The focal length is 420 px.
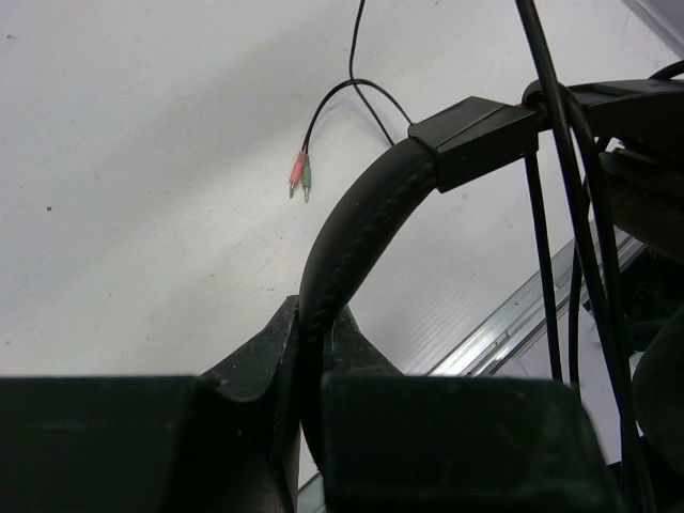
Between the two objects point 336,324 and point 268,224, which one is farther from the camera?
point 268,224

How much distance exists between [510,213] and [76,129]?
449mm

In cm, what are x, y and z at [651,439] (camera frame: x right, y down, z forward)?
(11.4, 6.4, 14.9)

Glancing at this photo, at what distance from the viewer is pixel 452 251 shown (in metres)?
0.424

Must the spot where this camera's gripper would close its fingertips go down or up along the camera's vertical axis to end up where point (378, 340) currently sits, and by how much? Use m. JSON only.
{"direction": "down", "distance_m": 0.059}

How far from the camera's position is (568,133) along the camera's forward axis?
0.094m

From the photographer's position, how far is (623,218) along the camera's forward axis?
115mm

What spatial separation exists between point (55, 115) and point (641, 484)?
520 mm

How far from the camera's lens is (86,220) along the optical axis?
0.398 metres

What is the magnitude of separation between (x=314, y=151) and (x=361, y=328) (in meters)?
0.186

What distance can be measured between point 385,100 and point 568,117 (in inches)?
15.00

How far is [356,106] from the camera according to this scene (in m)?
0.445

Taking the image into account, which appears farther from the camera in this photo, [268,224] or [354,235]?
[268,224]

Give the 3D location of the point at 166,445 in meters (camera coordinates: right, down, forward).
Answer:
(-0.014, 0.015, 0.035)

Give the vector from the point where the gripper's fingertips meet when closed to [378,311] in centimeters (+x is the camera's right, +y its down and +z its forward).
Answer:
(4.9, 3.2, 25.6)

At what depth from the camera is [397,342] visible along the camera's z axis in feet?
1.318

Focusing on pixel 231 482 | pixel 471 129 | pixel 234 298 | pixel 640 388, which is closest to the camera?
pixel 231 482

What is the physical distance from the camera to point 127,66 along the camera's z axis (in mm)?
431

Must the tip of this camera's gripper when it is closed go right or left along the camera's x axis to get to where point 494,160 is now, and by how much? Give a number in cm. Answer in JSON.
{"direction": "right", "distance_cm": 4.2}

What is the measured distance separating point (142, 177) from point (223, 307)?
0.152 metres

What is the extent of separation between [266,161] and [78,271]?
0.206m

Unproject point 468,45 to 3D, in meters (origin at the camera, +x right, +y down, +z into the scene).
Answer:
(0.153, -0.244, 0.472)

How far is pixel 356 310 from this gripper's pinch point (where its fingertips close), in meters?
0.258

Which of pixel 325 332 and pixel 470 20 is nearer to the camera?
pixel 325 332

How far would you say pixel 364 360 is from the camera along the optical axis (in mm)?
88

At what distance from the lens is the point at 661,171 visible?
0.104 meters

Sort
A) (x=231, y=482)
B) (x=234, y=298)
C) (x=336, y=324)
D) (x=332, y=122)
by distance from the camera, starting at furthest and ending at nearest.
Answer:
(x=332, y=122) > (x=234, y=298) > (x=336, y=324) > (x=231, y=482)
